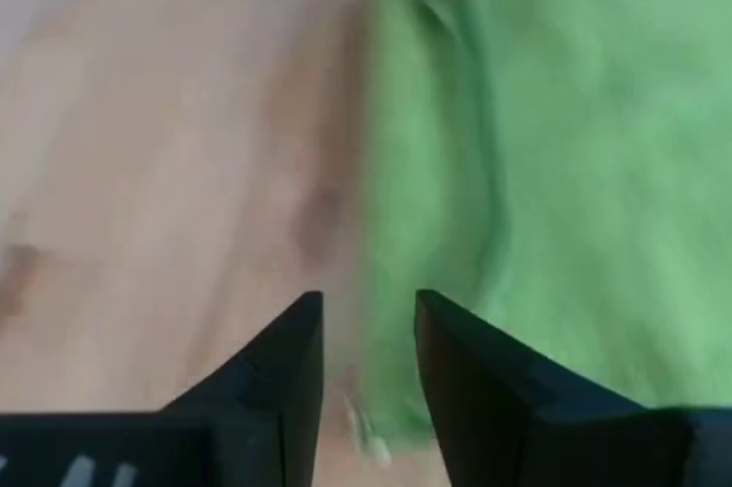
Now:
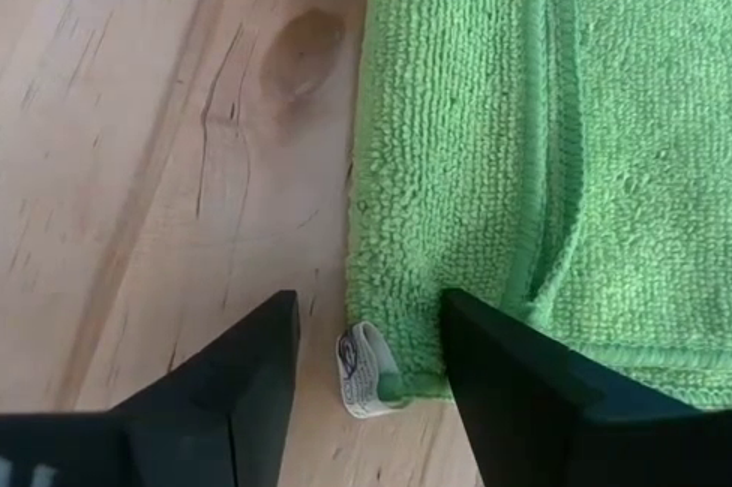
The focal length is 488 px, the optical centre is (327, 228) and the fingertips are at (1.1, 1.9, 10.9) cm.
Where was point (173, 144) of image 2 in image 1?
[235, 285]
